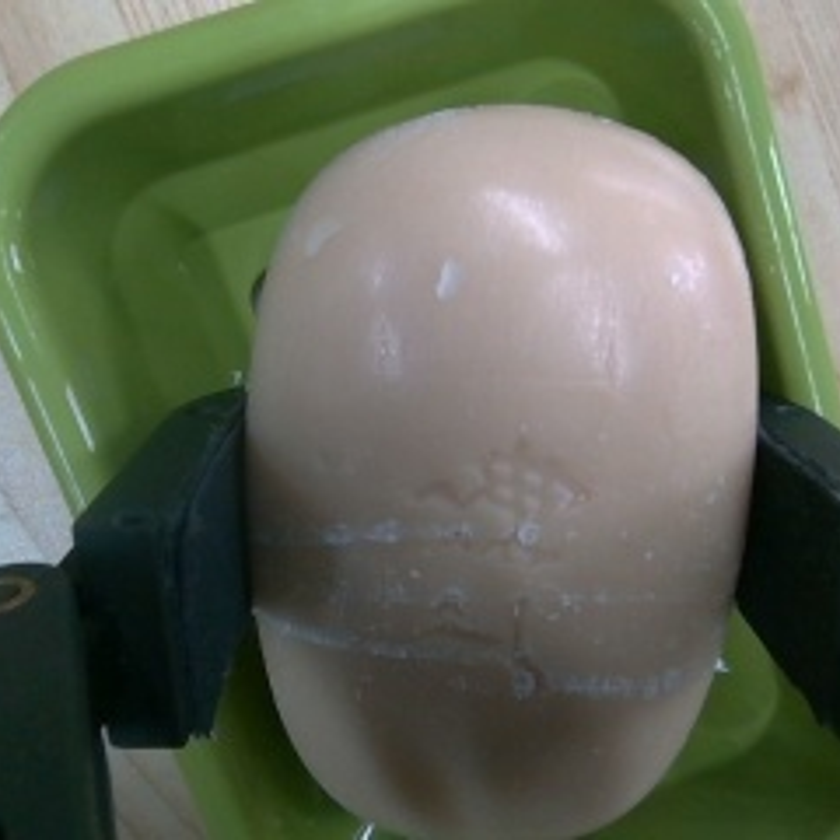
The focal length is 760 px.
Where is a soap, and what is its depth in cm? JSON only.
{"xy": [502, 376], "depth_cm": 7.3}
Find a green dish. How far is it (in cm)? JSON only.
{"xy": [152, 155], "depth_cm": 9.3}
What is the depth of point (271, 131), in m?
0.090
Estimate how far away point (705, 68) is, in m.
0.089
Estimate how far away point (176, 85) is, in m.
0.083
